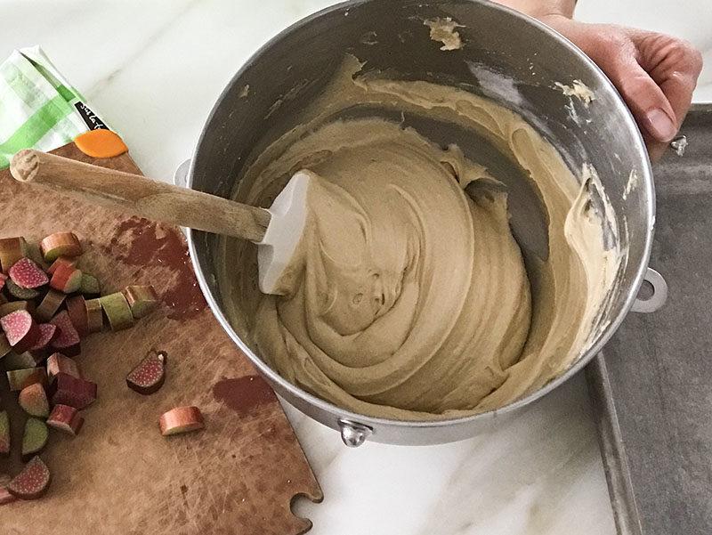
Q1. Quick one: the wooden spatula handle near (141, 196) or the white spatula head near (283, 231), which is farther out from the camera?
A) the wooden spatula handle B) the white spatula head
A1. B

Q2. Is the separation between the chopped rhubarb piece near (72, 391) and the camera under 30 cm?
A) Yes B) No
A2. B

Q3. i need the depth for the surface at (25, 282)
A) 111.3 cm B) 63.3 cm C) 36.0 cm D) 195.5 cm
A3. B

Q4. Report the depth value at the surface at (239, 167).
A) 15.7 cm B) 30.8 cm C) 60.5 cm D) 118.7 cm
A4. C

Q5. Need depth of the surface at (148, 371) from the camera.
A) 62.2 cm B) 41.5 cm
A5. A

